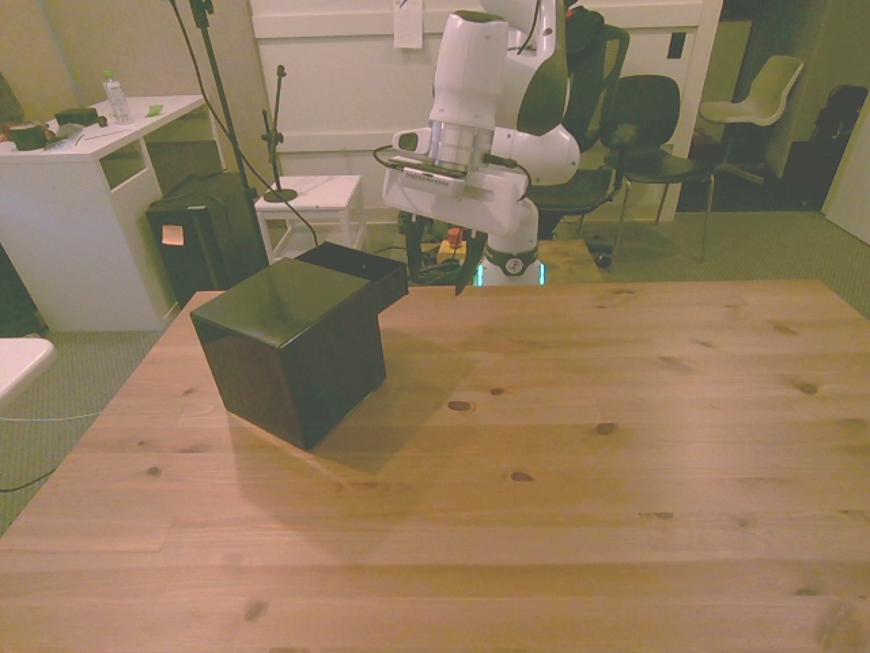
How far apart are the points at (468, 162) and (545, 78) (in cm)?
15.6
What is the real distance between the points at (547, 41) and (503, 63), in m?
0.15
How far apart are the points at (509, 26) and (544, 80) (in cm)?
8.3
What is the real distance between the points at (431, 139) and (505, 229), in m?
0.14
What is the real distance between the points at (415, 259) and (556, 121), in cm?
26.7
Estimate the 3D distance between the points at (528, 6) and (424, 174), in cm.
31.2
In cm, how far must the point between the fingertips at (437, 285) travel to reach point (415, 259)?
4.9
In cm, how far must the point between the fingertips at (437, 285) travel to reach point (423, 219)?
9.4
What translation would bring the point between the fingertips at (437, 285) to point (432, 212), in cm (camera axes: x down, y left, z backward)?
-9.3, 0.6, 4.8
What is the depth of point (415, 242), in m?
0.76
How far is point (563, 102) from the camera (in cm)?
70.2
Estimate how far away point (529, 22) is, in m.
0.80
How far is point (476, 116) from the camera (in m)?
0.64
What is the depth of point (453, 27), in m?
0.62
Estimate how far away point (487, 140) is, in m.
0.66
